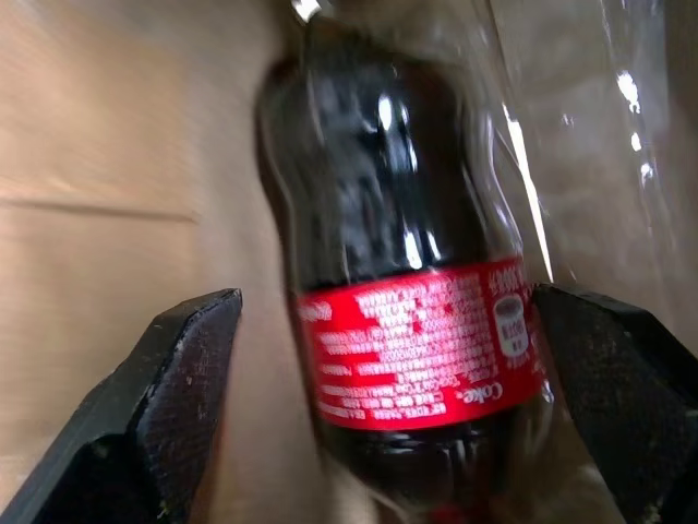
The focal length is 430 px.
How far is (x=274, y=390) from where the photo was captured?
11.1cm

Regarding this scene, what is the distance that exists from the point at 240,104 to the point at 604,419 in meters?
0.116

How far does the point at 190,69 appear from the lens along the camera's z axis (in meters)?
0.116

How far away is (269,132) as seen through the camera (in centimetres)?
11.6

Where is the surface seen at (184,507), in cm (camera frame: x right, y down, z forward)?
(-2.6, 4.1, 7.1)

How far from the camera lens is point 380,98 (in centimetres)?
9.7

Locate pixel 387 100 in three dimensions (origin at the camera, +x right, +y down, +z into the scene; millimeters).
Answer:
(10, -36, 97)

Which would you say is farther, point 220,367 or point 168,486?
point 220,367

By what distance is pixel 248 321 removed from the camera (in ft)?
0.366

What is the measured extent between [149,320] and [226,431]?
3.1 cm

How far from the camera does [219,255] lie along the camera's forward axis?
0.366 feet

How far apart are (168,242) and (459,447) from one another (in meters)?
0.080

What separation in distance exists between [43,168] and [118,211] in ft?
0.053

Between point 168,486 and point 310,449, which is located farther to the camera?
point 310,449

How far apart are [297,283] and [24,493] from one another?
0.060m

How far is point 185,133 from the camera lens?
0.367 feet

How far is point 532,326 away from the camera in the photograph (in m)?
0.092

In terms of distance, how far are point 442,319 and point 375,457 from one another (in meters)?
0.031

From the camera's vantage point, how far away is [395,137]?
0.095 meters

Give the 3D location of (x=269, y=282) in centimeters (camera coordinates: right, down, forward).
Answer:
(-2.0, 0.6, 11.7)
